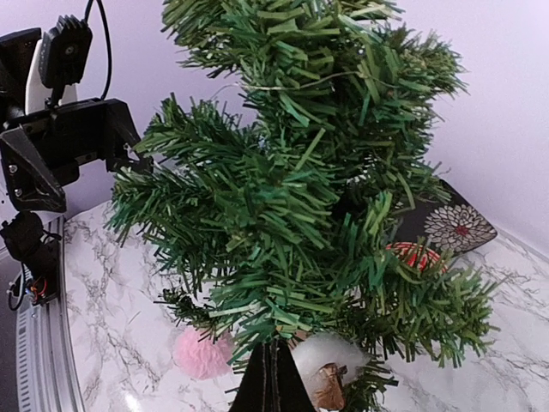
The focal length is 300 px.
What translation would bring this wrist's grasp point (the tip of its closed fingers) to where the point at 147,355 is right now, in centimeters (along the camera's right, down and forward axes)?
(-16.5, 15.7, 25.3)

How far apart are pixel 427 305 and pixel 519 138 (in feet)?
1.497

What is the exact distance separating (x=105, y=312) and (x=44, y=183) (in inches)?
13.59

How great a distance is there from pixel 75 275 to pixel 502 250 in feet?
2.606

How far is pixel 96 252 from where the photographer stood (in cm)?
53.8

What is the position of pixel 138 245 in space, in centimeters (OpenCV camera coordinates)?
(-25.2, 8.3, 53.9)

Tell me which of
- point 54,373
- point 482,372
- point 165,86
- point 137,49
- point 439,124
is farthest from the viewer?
point 165,86

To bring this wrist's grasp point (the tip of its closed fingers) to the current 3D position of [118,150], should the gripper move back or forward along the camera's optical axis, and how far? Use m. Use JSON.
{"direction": "forward", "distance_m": 0.149}

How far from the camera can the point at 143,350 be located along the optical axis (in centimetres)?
35.3

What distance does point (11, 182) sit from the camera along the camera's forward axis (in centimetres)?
16.6

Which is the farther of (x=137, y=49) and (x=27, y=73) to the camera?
(x=137, y=49)

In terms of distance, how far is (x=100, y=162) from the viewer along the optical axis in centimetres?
68.3

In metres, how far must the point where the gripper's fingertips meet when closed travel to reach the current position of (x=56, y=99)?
0.247

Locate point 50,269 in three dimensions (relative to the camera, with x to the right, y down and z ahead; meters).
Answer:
(-0.452, 0.136, 0.491)

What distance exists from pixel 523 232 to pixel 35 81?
0.745m

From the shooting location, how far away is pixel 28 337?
0.366m

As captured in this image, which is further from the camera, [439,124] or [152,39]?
[152,39]

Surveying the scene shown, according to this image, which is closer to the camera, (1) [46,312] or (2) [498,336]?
(2) [498,336]

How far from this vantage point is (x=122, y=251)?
0.530m

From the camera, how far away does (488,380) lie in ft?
0.797

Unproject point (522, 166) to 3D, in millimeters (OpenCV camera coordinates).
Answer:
(440, -63, 373)

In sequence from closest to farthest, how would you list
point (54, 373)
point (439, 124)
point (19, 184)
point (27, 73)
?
point (19, 184), point (27, 73), point (54, 373), point (439, 124)

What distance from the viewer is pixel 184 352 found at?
346 mm

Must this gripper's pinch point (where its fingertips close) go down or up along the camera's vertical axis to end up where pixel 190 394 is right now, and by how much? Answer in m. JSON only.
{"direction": "down", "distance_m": 0.179}

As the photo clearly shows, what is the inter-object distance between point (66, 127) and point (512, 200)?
656mm

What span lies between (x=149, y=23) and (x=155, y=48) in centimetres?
6.9

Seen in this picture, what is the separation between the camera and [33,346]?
0.353 meters
